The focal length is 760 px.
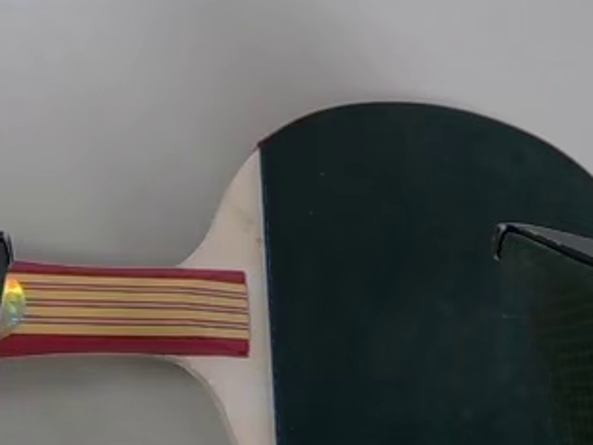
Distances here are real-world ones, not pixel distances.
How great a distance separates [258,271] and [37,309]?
6.4 centimetres

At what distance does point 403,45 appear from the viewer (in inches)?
10.67

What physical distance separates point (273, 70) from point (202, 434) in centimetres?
11.8

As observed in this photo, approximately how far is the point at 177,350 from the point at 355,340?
0.174ft

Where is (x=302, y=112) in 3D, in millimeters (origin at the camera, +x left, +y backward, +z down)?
(-1, -246, -36)

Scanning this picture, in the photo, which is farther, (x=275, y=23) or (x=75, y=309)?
(x=275, y=23)

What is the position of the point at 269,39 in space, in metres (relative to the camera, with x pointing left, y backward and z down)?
(0.009, -0.250, -0.061)

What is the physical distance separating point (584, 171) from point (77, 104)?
0.171 m

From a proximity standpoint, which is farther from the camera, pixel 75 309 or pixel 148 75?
pixel 148 75

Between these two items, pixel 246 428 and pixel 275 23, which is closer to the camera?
pixel 246 428

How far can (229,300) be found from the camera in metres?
0.192

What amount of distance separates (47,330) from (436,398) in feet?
0.356

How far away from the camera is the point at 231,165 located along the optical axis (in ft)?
0.754

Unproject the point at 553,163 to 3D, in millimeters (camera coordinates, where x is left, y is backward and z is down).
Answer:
(-84, -267, -20)

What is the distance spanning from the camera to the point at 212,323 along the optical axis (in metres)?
0.188

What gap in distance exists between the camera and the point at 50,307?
167mm

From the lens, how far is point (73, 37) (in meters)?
0.223

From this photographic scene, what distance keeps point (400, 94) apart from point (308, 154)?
53 millimetres

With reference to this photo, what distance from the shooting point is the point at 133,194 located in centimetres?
21.5

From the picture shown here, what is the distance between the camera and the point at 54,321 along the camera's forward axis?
0.166 m

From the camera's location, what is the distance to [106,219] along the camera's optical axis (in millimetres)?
209
